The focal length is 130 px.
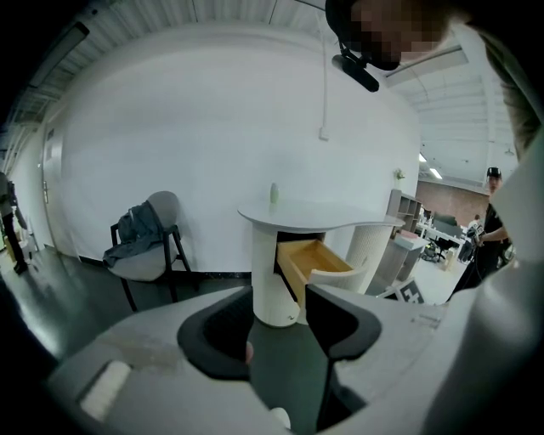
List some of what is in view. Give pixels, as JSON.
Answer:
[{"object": "chair", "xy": [146, 267]}, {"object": "white table", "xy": [314, 212]}]

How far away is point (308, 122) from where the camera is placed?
34.83 inches

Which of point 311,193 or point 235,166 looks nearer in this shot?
point 235,166

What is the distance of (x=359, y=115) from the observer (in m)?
0.95

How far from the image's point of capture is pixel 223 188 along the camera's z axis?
892 mm

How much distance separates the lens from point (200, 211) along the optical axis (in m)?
0.90

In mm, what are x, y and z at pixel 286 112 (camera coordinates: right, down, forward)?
(75, -837, 826)

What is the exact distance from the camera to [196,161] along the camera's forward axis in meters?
0.79

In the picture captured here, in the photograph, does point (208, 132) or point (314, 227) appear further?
point (208, 132)

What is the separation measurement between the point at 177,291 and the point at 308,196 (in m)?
1.34

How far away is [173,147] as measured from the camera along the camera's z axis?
0.71 metres

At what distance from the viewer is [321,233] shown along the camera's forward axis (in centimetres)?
60.9

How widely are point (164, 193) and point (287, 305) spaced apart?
3.677ft

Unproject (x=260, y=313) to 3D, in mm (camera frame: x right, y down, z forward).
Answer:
(-106, 595, 704)

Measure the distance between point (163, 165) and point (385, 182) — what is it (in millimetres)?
2234

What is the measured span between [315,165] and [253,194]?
0.57m

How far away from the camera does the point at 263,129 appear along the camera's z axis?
0.83 meters
